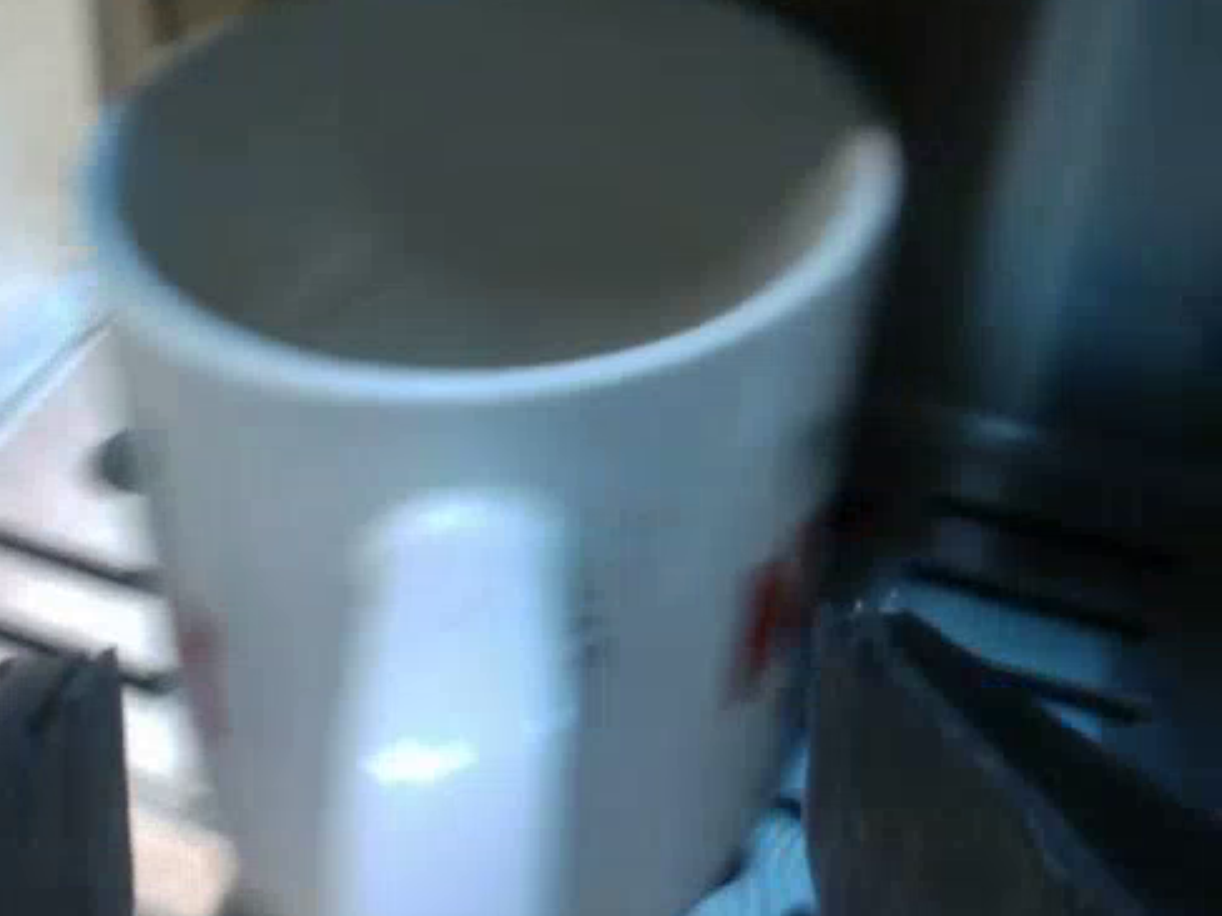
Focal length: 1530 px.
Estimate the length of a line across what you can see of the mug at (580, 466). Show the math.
Physical size ≈ 7.1 cm
Edges: (134, 466), (824, 466)
Apparent size = 824 - 134 = 690 px
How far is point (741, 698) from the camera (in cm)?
17.3
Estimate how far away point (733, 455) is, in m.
0.14
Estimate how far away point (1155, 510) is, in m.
0.24
